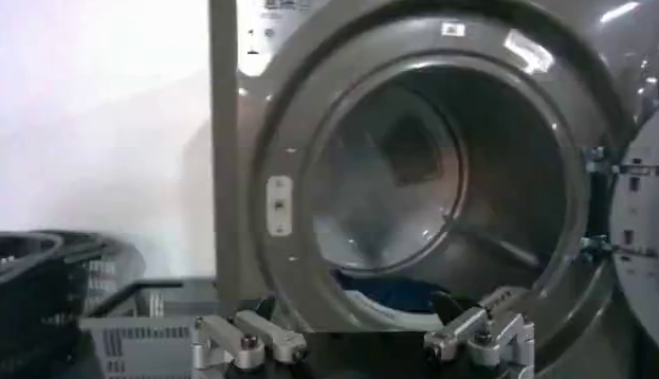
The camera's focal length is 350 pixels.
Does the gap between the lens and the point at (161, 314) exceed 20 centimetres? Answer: No.
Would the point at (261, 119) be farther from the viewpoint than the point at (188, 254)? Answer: No.
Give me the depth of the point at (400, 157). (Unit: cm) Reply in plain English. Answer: In camera coordinates, the point at (400, 157) has a depth of 8.0 centimetres.
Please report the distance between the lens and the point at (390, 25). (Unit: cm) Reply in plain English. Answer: Relative to the camera, the point at (390, 25) sits at a depth of 3.6 centimetres.
